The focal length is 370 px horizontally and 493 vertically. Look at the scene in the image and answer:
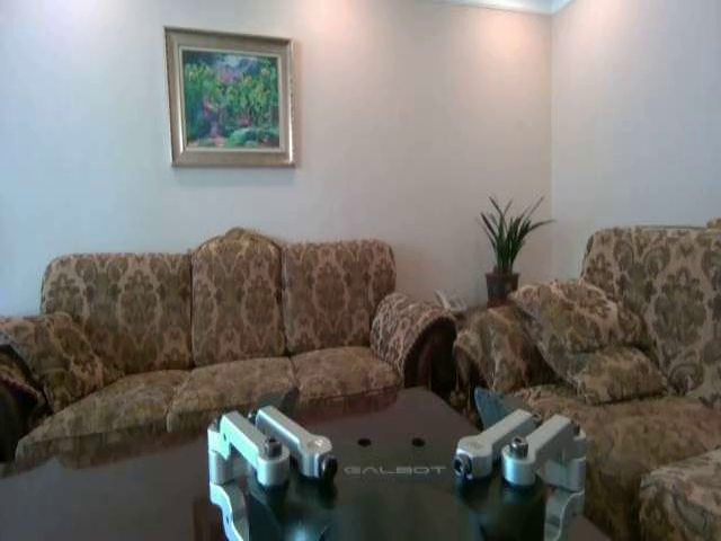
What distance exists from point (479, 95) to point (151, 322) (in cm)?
267.9

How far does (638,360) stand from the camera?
57.63 inches

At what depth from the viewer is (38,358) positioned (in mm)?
1588

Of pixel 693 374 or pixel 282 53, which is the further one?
pixel 282 53

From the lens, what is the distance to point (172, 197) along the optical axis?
2.40m

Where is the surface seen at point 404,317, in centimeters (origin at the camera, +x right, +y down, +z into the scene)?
(22.6, 16.4, 199.8)

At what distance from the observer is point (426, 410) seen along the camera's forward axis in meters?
1.32

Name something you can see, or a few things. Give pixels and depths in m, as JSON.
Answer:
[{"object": "tabletop", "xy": [135, 484], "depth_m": 0.997}]

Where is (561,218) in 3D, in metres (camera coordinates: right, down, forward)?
(1.708, -0.381, 3.144)

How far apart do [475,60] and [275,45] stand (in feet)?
5.21

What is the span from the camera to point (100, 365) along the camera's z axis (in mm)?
1843

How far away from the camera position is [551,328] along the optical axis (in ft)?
5.21

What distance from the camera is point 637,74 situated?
8.059ft

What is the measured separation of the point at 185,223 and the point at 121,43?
0.90m

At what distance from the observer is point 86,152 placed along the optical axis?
7.399 ft

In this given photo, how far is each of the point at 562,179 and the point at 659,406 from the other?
209.7 cm

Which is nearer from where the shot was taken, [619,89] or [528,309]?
[528,309]

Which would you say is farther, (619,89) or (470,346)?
(619,89)
